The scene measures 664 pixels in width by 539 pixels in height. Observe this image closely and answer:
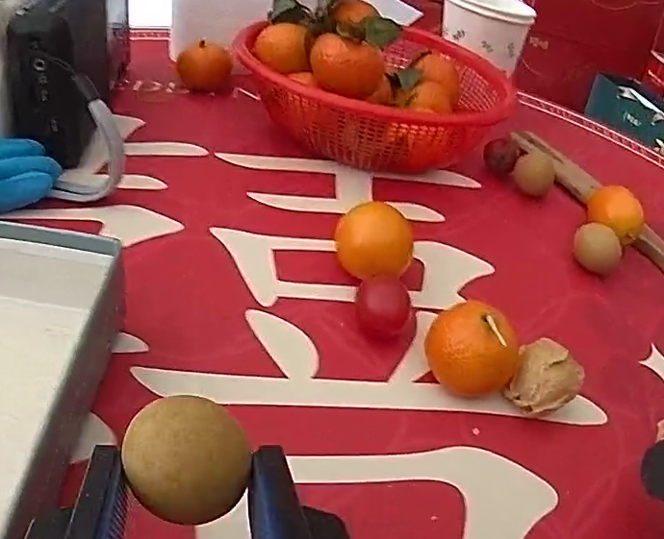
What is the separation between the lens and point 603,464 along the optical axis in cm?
20.4

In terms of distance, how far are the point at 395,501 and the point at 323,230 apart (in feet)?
0.457

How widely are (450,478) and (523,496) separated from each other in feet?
0.092

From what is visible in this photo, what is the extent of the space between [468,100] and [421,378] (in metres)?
0.226

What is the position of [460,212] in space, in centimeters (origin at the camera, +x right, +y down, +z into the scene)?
(7.0, -3.1, 31.6)

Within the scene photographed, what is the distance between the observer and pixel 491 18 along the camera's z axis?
0.385 metres

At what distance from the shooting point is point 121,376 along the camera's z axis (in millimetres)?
195

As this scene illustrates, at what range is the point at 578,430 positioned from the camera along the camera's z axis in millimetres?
215

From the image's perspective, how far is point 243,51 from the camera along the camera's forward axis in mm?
316

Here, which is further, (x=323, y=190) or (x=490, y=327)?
(x=323, y=190)

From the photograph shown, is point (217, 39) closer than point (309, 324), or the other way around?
point (309, 324)

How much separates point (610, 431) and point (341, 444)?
116mm

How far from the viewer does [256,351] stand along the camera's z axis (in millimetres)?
216

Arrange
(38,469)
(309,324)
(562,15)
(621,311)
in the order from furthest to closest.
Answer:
(562,15)
(621,311)
(309,324)
(38,469)

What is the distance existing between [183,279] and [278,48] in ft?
0.530

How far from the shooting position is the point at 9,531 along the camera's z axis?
0.367 ft

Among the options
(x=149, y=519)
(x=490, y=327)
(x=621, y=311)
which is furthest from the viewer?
(x=621, y=311)

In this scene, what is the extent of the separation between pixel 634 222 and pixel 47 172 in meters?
0.312

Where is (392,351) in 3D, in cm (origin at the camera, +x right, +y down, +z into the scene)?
(2.4, 3.1, 22.9)

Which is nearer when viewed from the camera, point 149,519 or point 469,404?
point 149,519

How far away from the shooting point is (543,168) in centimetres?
33.3

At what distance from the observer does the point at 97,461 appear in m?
0.102

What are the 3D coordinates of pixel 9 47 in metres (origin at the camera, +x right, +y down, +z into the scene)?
(-0.148, -0.111, 0.239)
